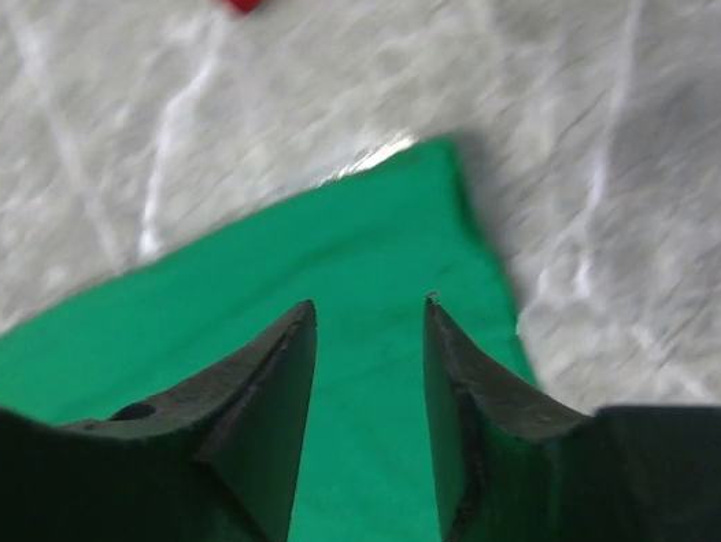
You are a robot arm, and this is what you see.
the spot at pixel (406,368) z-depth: 0.257 m
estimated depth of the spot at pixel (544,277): 0.220 m
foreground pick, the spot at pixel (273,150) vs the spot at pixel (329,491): the spot at pixel (273,150)
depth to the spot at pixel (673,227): 0.196 m
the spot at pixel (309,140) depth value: 0.239 m
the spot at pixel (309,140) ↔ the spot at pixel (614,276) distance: 0.141 m
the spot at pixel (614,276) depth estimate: 0.209 m
